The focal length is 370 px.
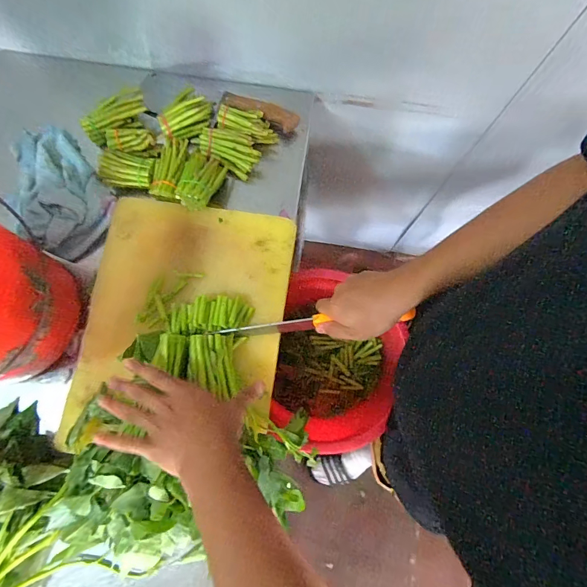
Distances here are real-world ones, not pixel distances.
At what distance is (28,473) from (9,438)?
0.06m

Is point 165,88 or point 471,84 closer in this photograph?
point 471,84

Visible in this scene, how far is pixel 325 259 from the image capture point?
4.873ft

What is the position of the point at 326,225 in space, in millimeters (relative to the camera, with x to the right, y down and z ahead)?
(118, -244, 1313)

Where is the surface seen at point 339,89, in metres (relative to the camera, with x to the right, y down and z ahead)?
(0.084, -0.374, 0.672)

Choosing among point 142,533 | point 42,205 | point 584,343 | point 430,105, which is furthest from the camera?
point 430,105

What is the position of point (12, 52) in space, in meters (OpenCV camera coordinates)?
(-0.518, -0.446, 0.690)

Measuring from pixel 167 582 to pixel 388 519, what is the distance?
98.9 cm

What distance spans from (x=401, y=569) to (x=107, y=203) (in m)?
1.47

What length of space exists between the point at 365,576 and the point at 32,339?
1323 mm

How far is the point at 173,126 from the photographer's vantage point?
2.052ft

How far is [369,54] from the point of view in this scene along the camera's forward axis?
59.9cm

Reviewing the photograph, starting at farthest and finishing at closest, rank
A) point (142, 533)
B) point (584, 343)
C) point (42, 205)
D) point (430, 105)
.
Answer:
point (430, 105), point (42, 205), point (142, 533), point (584, 343)

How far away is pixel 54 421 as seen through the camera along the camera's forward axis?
1.904 feet

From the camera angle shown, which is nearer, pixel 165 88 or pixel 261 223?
pixel 261 223

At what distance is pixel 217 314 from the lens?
21.59 inches

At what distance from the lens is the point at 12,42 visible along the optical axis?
67.6 cm

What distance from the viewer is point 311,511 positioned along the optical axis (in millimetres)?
1276

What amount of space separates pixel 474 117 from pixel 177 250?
60.4cm

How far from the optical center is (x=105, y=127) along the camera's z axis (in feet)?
2.04

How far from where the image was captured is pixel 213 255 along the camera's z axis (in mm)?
593

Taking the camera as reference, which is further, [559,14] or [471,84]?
[471,84]

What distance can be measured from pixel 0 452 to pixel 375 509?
3.858 ft
